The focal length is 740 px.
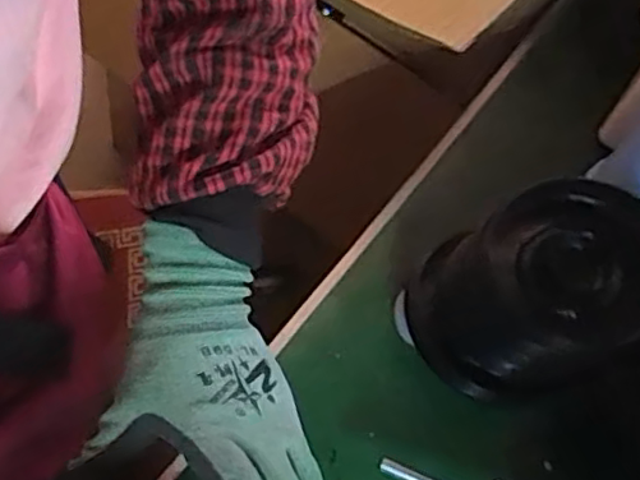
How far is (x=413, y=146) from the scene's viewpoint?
2.774ft

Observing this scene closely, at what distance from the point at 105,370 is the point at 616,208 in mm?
365

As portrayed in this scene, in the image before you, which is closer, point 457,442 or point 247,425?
point 247,425

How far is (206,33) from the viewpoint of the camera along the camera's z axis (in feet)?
1.221

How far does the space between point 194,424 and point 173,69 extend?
0.585 feet

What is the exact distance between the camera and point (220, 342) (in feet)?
1.214

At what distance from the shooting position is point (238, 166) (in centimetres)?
37.1

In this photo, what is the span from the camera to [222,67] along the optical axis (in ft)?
1.228

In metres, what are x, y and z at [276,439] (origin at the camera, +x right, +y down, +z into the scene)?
(-0.023, 0.098, 0.358)

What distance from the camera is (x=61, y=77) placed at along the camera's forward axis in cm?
37.1

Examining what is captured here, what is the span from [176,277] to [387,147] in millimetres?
523

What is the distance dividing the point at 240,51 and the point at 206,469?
204 mm

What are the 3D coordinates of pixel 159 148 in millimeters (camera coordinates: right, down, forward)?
(-84, -46, 379)

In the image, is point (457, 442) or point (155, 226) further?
point (457, 442)

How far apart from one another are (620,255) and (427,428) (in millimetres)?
176

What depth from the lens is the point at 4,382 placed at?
40.9cm

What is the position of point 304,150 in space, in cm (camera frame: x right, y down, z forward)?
(-1.1, -4.6, 40.1)

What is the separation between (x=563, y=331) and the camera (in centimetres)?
52.7

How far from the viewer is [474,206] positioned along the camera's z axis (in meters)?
0.757

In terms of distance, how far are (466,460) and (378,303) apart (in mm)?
139
